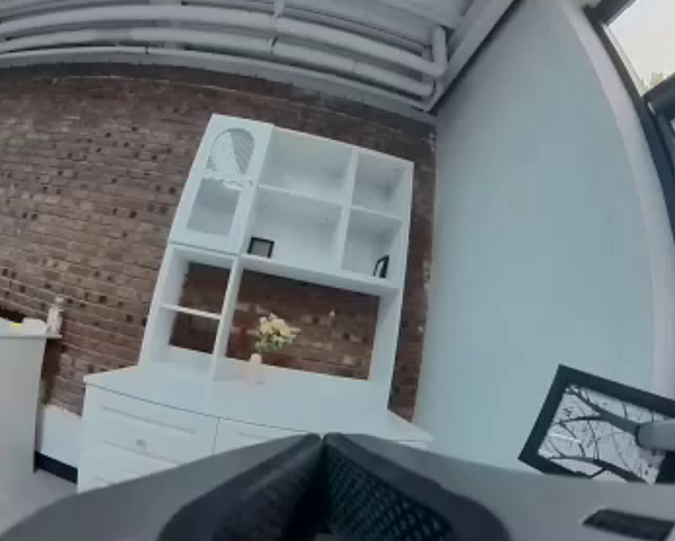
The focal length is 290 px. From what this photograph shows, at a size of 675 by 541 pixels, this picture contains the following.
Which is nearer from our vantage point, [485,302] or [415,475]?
[415,475]

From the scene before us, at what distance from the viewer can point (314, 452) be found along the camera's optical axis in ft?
0.312

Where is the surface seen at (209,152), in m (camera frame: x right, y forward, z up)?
(-0.550, 1.159, 0.517)

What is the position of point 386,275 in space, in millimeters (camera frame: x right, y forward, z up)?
(233, 1393, -22)

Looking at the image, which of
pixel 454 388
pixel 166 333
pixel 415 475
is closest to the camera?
pixel 415 475

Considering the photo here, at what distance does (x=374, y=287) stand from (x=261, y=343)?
0.537 metres

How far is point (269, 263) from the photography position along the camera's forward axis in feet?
3.789

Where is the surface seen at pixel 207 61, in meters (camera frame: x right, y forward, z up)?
(-0.817, 1.567, 1.363)

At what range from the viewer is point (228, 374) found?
1190 mm

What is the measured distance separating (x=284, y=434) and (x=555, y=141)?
4.541 ft

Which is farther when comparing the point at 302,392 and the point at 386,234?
the point at 386,234

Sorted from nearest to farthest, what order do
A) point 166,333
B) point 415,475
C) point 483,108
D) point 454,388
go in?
point 415,475 < point 166,333 < point 454,388 < point 483,108

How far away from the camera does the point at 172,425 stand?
631 mm

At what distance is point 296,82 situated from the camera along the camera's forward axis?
1.719 m

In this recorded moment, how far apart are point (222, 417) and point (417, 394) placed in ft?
3.734

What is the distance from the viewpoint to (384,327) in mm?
1313

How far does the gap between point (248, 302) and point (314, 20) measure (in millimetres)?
1775

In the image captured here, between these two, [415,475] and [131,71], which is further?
[131,71]

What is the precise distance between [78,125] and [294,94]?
4.521 feet

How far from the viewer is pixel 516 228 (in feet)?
3.649

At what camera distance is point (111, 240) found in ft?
4.147

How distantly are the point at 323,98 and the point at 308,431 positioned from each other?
1.867 meters

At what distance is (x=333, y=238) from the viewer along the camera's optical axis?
134.7cm
